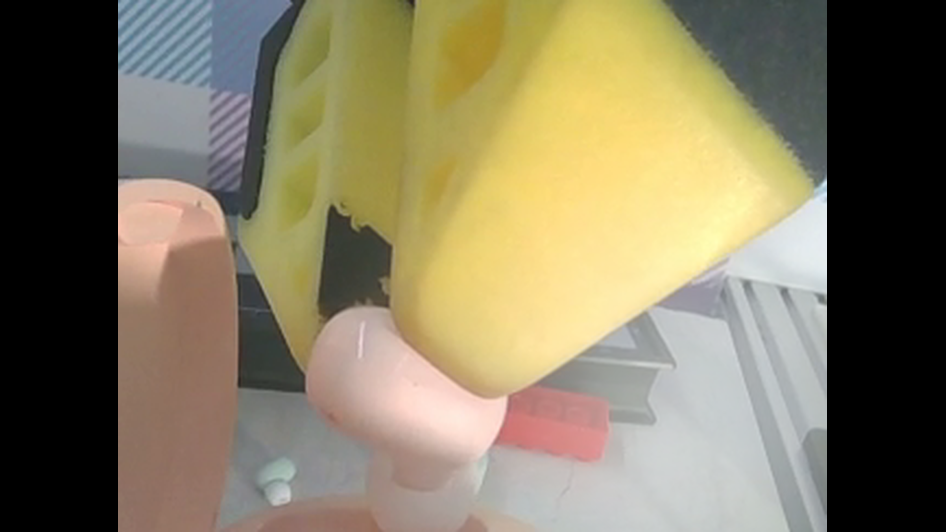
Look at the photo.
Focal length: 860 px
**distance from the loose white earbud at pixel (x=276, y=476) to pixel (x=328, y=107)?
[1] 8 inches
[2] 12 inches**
2

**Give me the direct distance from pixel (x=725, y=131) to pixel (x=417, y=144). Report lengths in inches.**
1 inch.

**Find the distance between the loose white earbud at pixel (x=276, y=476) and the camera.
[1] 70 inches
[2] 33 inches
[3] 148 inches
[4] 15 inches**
4

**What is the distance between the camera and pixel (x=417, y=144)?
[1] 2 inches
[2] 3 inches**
2

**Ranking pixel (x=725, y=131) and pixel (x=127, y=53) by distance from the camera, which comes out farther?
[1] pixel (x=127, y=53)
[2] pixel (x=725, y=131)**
1

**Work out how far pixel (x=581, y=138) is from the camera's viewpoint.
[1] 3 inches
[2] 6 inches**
1

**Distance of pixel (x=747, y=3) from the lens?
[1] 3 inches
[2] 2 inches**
1

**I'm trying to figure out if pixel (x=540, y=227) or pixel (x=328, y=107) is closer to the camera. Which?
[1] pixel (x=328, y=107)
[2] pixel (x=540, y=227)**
2

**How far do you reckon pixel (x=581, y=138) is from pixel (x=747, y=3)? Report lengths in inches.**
1 inch.

